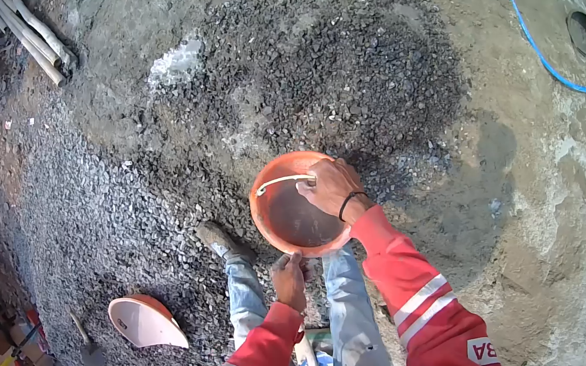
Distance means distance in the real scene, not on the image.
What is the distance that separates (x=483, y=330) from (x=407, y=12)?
3.372 ft

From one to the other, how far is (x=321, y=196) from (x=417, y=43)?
74.0 cm

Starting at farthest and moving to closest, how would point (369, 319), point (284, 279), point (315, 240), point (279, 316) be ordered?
point (315, 240)
point (369, 319)
point (284, 279)
point (279, 316)

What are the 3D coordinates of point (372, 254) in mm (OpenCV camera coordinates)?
(112, 99, 351)

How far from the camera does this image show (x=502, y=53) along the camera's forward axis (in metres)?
0.803

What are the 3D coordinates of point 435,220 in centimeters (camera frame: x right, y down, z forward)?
(67.9, 16.9, 111.3)

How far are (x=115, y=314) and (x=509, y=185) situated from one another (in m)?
2.205

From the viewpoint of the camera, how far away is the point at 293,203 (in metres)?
0.772

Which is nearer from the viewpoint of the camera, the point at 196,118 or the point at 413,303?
the point at 413,303

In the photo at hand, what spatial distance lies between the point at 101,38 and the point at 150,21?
32.9 cm

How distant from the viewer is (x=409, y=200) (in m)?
1.059

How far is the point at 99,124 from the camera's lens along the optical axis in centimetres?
106.8

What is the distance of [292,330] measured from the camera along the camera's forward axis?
0.421 metres

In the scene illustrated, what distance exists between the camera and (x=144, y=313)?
3.878 feet

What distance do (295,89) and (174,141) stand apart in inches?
23.79

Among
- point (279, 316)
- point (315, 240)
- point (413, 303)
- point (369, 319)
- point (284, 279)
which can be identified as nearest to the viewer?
point (413, 303)

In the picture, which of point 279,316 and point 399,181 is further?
point 399,181

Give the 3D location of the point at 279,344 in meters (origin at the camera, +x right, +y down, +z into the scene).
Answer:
(-0.017, 0.273, 0.389)

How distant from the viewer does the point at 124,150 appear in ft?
3.561

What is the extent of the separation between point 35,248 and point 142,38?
74.74 inches

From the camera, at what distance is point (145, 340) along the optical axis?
1.231 meters

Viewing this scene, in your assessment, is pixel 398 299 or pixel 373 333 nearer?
pixel 398 299

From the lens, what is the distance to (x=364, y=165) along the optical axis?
0.936 metres
